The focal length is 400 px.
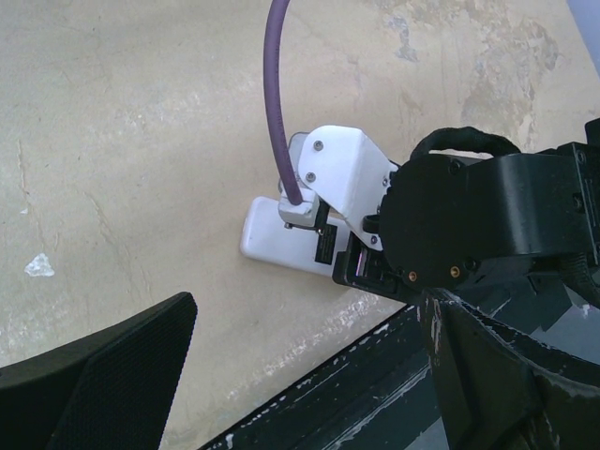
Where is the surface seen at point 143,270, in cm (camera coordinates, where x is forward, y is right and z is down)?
(32.9, -12.3, 3.6)

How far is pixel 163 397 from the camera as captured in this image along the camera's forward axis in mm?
119

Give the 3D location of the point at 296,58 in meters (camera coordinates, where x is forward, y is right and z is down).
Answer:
(0.406, -0.003, -0.167)

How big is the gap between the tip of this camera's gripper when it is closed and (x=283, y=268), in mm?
221

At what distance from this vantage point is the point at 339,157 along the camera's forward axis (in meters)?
0.226

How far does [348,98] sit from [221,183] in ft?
0.538

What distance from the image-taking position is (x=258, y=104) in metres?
0.384

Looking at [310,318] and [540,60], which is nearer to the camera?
[310,318]

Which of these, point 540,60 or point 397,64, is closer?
point 397,64

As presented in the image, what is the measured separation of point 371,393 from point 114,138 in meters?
0.317

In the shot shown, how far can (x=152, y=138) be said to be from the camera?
34.7 centimetres

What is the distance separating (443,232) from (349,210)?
0.078 meters

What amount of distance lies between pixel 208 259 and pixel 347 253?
0.138m

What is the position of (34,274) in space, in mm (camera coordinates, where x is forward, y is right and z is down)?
(304, -190, 35)

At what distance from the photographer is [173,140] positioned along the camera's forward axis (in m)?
0.353

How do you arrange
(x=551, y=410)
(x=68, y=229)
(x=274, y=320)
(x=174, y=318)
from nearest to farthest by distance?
1. (x=551, y=410)
2. (x=174, y=318)
3. (x=68, y=229)
4. (x=274, y=320)

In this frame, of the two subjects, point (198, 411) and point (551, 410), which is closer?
point (551, 410)

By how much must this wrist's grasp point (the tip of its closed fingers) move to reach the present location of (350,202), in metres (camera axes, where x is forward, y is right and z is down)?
(0.074, 0.023, -0.038)

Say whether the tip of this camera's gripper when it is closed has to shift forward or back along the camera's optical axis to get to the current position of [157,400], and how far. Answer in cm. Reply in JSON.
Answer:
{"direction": "back", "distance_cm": 3.3}

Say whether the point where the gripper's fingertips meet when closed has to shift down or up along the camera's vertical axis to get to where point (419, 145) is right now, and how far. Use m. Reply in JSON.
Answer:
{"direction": "up", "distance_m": 0.061}

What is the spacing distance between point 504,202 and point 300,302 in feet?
0.853

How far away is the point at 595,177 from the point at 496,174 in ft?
0.182

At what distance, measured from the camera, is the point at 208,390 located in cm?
33.1

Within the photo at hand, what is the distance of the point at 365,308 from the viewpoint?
0.390 metres

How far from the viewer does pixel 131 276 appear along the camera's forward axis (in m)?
0.325

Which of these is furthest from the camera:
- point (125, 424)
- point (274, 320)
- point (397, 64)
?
point (397, 64)

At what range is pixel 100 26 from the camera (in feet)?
1.138
